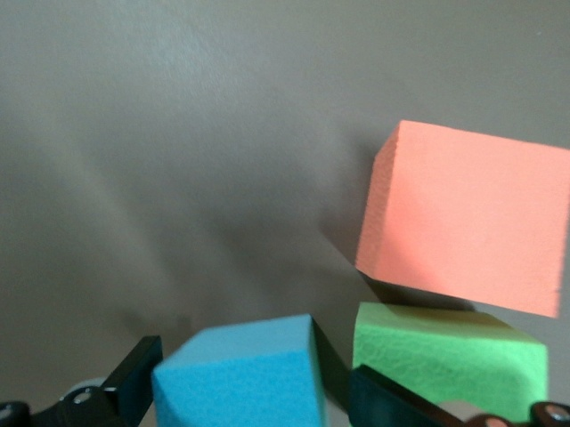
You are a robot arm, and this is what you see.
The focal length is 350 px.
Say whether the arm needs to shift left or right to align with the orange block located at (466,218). Right
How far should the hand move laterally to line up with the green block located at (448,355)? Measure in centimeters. 6.8 cm right
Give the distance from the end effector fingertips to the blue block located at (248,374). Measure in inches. About 1.8 in
